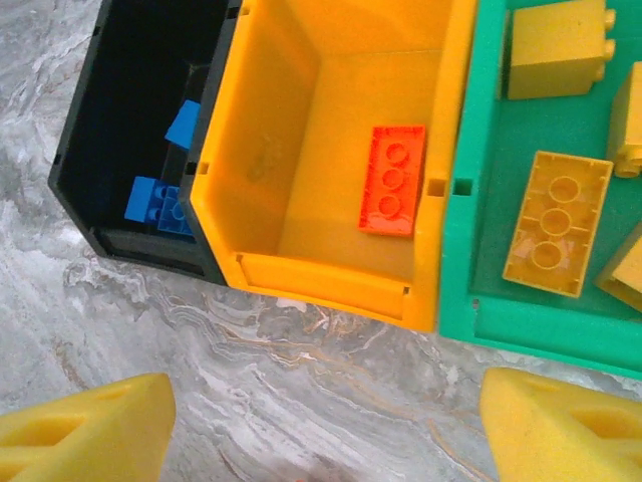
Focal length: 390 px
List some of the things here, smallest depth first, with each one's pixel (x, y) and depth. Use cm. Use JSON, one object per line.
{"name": "yellow toy brick", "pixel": [551, 249], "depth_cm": 17.7}
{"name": "yellow toy brick", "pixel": [559, 49], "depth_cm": 18.2}
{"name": "green plastic bin", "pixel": [500, 139], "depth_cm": 21.5}
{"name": "red toy brick", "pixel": [393, 181], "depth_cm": 22.5}
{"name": "yellow plastic bin", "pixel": [276, 194], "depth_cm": 24.5}
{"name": "blue toy brick", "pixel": [181, 133], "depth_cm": 26.8}
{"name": "blue toy brick", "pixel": [147, 195], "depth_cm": 27.1}
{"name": "blue toy brick", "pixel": [172, 219], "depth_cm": 27.3}
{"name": "black plastic bin", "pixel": [144, 58], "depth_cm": 28.4}

